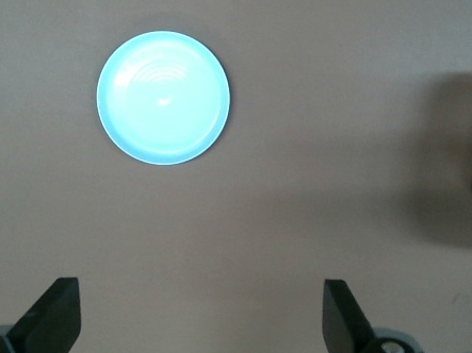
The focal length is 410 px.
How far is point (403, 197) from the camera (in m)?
0.603
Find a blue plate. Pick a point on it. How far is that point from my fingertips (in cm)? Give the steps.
Where the fingertips would meet: pixel (201, 302), depth: about 16.4 cm
Blue plate: pixel (163, 97), depth: about 58.6 cm
Forward = object depth - fingertip depth = 58.6 - 16.4 = 42.2 cm
Right of the fingertips: about -8.0 cm
Down from the fingertips: about -13.3 cm
Total distance = sqrt(forward^2 + right^2 + down^2) = sqrt(42.2^2 + (-8.0)^2 + (-13.3)^2) = 45.0 cm
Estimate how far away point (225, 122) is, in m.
0.593
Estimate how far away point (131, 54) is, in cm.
57.7
